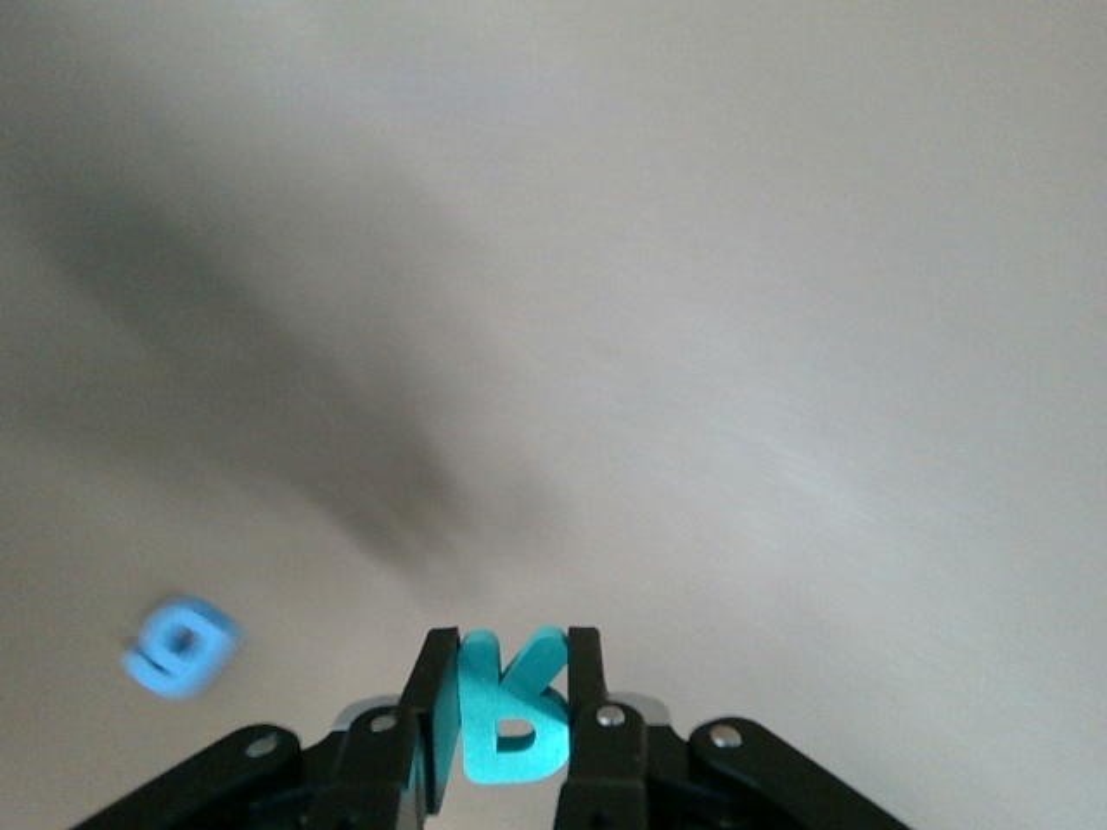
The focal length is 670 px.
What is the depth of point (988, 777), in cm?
26.3
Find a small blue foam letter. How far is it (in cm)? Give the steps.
Location: (185, 644)
Endpoints: (151, 690), (211, 606)
Apparent size = sqrt((211 - 151)**2 + (690 - 606)**2) = 103 px
Physical size ~ 3.5 cm
Distance from the camera = focal length * physical size / apparent size = 670 * 3.5 / 103 = 22.8 cm
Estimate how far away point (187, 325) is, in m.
0.221
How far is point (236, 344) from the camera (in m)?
0.223
